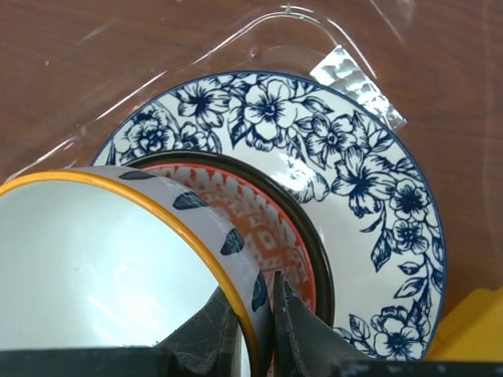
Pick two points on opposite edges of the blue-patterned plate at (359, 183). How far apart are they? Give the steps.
Actual size ~ 18.3 cm
Edge pixels: (166, 92), (444, 287)
Size in the image = sqrt((444 - 166)**2 + (287 - 92)**2) = 340 px
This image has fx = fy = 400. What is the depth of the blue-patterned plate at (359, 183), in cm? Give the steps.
Distance = focal length * actual size / size in the image = 400 * 18.3 / 340 = 21.5 cm
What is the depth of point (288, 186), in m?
0.229
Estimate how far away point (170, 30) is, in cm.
29.2
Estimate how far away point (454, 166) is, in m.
0.283
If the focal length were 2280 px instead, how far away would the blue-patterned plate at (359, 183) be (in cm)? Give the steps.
Distance = focal length * actual size / size in the image = 2280 * 18.3 / 340 = 122.7 cm
